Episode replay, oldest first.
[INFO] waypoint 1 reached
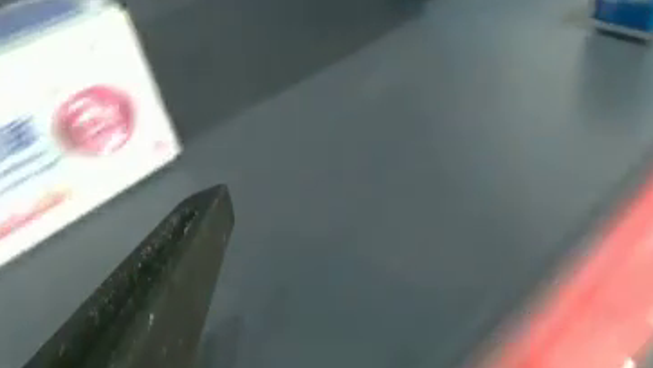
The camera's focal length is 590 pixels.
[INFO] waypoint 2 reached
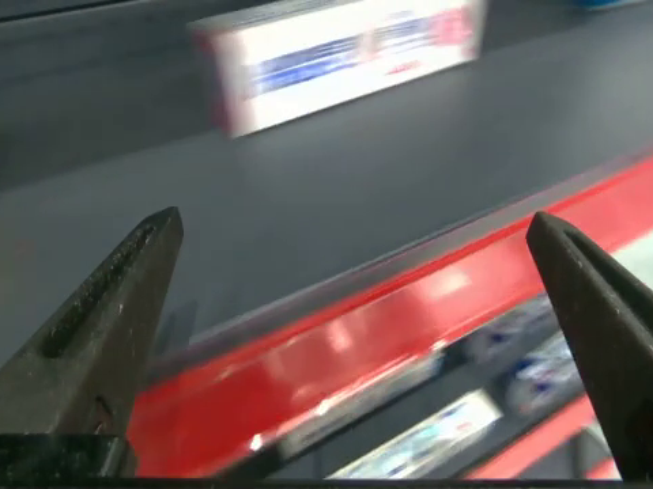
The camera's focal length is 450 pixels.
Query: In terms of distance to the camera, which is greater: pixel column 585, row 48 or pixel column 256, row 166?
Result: Pixel column 585, row 48
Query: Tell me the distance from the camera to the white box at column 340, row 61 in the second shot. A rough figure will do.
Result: Approx. 28 centimeters
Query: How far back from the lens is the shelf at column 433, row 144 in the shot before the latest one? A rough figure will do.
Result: Approx. 22 centimeters
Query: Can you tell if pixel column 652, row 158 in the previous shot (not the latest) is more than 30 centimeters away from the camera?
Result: Nope
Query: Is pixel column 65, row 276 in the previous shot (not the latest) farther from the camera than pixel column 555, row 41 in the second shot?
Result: Nope
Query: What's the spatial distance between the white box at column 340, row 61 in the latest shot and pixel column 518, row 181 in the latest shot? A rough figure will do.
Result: Approx. 13 centimeters
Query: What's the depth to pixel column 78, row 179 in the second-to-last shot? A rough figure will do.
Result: Approx. 22 centimeters
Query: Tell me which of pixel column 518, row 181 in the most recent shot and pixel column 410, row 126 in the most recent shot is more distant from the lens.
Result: Pixel column 410, row 126 in the most recent shot
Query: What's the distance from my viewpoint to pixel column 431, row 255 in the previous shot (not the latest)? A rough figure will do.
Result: Approx. 18 centimeters
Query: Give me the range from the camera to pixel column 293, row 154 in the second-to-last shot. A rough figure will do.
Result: Approx. 24 centimeters
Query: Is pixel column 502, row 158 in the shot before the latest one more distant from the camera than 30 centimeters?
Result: Nope
